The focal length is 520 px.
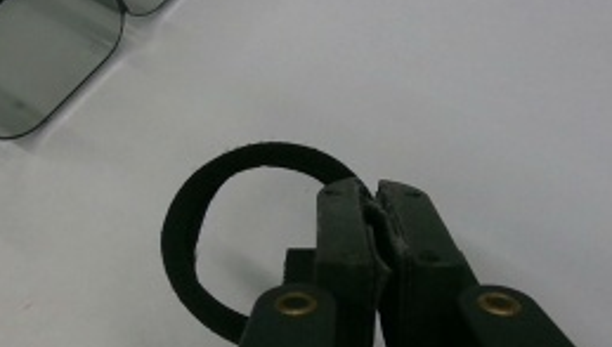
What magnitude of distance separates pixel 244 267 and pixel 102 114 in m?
0.074

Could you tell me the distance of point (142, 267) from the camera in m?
0.152

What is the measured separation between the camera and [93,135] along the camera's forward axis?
17.2 cm

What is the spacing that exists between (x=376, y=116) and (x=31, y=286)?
4.64 inches

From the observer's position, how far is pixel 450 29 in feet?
0.619

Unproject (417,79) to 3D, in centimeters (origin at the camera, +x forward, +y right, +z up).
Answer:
(17.9, 3.9, 3.3)

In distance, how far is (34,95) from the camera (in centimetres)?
17.9

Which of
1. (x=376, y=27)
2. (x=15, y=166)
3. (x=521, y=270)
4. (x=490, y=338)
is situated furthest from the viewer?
(x=376, y=27)

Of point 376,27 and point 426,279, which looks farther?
point 376,27

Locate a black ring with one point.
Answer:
(178,234)

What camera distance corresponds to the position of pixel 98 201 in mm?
162

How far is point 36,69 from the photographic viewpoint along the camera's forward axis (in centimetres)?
18.4

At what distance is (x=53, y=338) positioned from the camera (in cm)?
14.4

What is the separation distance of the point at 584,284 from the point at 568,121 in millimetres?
56

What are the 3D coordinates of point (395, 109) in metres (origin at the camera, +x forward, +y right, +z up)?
(0.174, 0.031, 0.022)

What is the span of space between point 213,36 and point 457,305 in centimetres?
14.8

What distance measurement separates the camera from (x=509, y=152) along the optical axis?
166 millimetres

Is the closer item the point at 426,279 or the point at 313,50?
the point at 426,279
